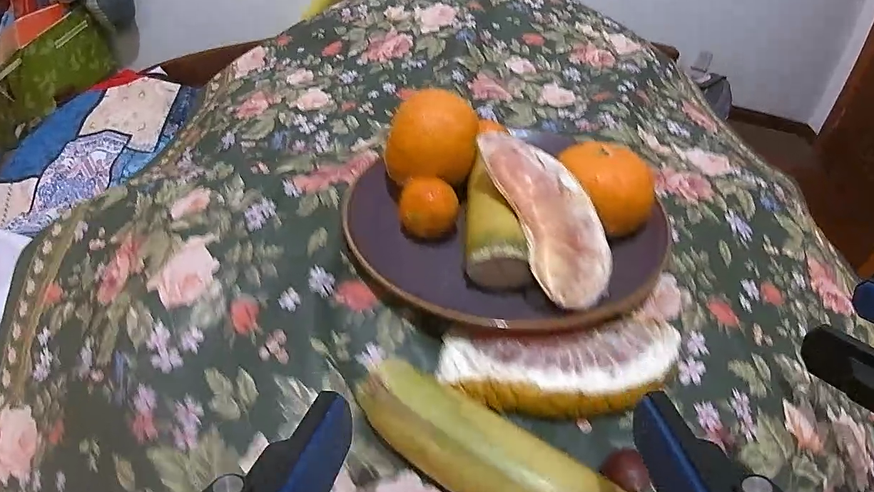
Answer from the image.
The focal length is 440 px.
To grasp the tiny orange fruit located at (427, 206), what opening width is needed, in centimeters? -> About 3.2 centimeters across.
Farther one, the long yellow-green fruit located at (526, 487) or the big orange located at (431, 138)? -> The big orange is further.
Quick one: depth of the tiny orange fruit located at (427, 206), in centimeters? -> Maybe 22.7 centimeters.
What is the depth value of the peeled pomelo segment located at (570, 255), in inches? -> Its depth is about 7.9 inches.
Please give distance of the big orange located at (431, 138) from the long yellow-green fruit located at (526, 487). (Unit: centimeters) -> Close to 18.2 centimeters.
